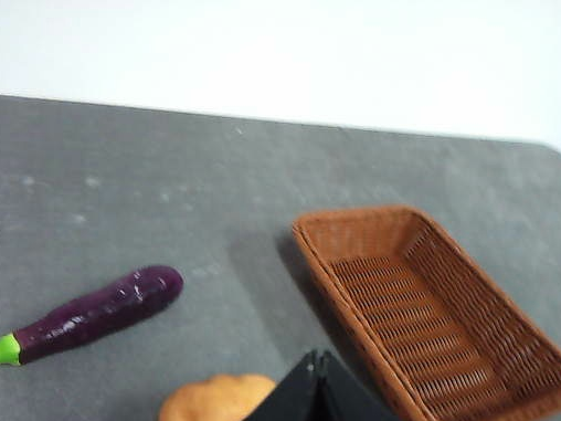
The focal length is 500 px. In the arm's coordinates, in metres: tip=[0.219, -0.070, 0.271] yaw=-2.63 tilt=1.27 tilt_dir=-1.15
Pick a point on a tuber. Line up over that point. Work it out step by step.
Tuber: at (211, 410)
Going straight down, the gripper lands: below the picture
Offset right in the picture ≈ -0.021 m
Offset up in the picture ≈ 0.124 m
Picture right, in the arm's axes = (cos(yaw), sin(yaw)) = (cos(-2.63), sin(-2.63)) = (-0.872, -0.490)
Picture up, in the arm's axes = (-sin(yaw), cos(yaw)) = (0.490, -0.872)
Move = offset right × picture right + offset up × picture up = -0.021 × (-0.872, -0.490) + 0.124 × (0.490, -0.872) = (0.079, -0.098) m
Target = tip + move = (0.219, -0.070) + (0.079, -0.098) = (0.298, -0.168) m
Length of the move = √(0.079² + (-0.098)²) = 0.126 m
Lined up to begin with (within 0.02 m)? 0.126 ≥ 0.02, so no
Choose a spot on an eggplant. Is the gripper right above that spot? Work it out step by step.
Eggplant: at (95, 313)
Going straight down, the gripper lands: below the picture
Offset right in the picture ≈ -0.127 m
Offset up in the picture ≈ 0.213 m
Picture right, in the arm's axes = (cos(yaw), sin(yaw)) = (cos(-2.63), sin(-2.63)) = (-0.872, -0.490)
Picture up, in the arm's axes = (-sin(yaw), cos(yaw)) = (0.490, -0.872)
Move = offset right × picture right + offset up × picture up = -0.127 × (-0.872, -0.490) + 0.213 × (0.490, -0.872) = (0.215, -0.124) m
Target = tip + move = (0.219, -0.070) + (0.215, -0.124) = (0.434, -0.194) m
Length of the move = √(0.215² + (-0.124)²) = 0.248 m
Lined up (within 0.02 m)? 0.248 ≥ 0.02, so no
